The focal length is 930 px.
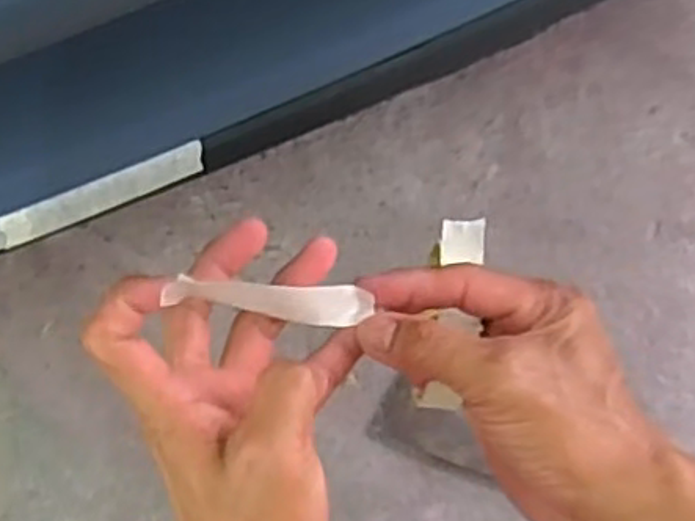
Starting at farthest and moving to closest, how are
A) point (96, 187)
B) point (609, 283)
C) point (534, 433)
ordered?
point (609, 283)
point (96, 187)
point (534, 433)

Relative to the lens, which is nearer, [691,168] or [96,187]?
[96,187]

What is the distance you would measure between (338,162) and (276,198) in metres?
0.046

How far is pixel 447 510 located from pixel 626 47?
0.315 metres

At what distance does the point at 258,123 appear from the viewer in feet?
1.451

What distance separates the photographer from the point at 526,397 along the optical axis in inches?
14.65

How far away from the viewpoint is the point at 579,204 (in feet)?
2.138

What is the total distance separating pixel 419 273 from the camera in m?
0.412

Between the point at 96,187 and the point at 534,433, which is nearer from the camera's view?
the point at 534,433

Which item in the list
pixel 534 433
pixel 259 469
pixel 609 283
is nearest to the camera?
pixel 259 469

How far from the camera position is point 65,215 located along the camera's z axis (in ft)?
1.375

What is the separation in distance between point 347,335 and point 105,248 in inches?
10.69

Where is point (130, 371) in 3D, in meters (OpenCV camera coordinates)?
(-0.083, 0.042, 0.346)

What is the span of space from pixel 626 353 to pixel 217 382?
34.3 cm

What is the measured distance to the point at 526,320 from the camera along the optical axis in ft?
1.335

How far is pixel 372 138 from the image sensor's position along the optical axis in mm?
645

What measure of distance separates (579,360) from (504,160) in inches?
10.92

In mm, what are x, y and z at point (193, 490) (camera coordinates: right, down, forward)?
(-58, 87, 342)

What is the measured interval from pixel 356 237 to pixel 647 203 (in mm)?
182

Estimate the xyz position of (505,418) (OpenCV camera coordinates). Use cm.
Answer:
(5.8, 6.2, 37.4)

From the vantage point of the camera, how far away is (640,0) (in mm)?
671

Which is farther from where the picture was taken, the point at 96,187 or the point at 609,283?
the point at 609,283

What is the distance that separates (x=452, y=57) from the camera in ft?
1.534
